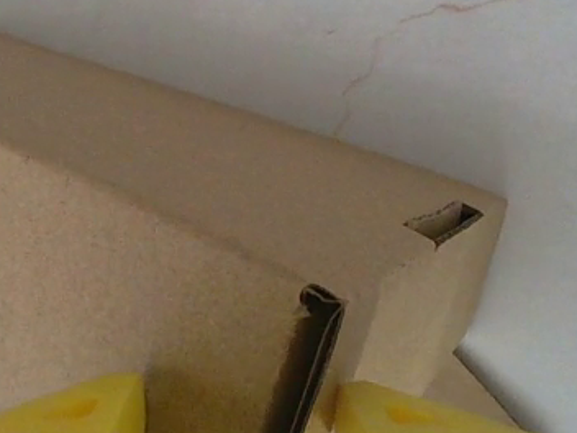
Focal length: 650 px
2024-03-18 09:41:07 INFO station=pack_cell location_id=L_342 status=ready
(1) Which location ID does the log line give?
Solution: The log line gives the location ID L_342.
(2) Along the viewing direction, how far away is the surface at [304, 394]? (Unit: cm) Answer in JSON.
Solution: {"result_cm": 8.6}
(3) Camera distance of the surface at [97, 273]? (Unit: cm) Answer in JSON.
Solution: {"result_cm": 9.7}
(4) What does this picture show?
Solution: A close-up of brown cardboard with a slot and a dark gap in it, against a pale surface with thin reddish-brown lines, with two yellow gripper fingertips at the bottom edge.
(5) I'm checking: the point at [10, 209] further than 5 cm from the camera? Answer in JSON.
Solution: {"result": true}
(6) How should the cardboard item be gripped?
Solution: Grip it gently so the cardboard doesn't crush or tear.
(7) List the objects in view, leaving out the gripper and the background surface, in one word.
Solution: Cardboard
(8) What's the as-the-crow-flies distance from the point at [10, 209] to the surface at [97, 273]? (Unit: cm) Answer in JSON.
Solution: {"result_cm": 2.2}
